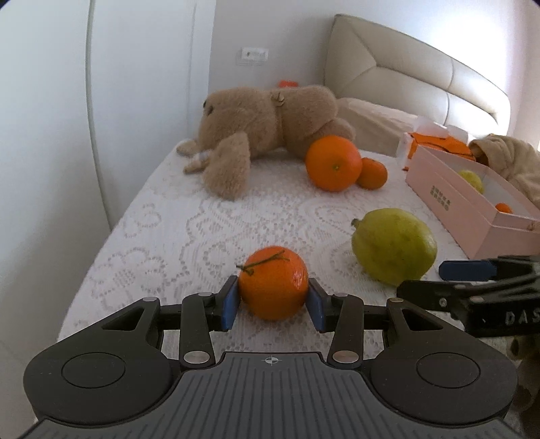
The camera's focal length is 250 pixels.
- Is the breadth of the small tangerine smaller than 2.7 cm? True or false?
- false
- Tell me the distance between the camera and the beige headboard. Give it in centimeters. Round it.
- 126 cm
